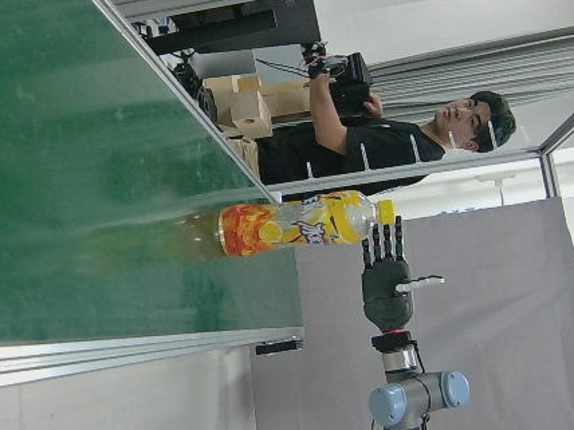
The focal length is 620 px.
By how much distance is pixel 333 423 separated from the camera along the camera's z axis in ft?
5.60

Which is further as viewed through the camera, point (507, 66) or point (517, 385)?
point (507, 66)

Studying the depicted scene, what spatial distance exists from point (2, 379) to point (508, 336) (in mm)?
1592

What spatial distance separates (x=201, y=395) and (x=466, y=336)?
0.79 metres

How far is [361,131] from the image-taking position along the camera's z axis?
6.723 feet

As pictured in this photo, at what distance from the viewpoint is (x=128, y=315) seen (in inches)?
17.30

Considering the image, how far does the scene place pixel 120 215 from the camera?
0.45 meters

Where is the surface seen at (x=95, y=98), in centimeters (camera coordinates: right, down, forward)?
(-13.4, -8.2, 43.2)

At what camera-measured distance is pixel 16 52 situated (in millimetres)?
330

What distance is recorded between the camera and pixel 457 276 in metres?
1.73

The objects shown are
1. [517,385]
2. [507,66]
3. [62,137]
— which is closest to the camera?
[62,137]

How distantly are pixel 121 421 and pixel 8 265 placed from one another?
0.65 m

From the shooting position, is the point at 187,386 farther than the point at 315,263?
No

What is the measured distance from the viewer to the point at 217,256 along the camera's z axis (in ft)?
2.43

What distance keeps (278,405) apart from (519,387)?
0.65 meters

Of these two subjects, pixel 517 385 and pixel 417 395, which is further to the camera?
pixel 517 385

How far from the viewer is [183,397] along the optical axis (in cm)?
115.9

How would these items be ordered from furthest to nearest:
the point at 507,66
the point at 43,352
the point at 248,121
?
the point at 507,66, the point at 248,121, the point at 43,352

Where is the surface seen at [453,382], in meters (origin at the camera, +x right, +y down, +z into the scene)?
(0.342, 0.344, 1.281)

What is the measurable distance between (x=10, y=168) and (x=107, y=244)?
0.12 metres

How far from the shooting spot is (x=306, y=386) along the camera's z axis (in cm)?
173.3

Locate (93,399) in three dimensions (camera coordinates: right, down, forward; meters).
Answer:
(-0.253, 0.242, 0.813)

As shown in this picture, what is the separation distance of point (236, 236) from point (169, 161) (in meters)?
0.21
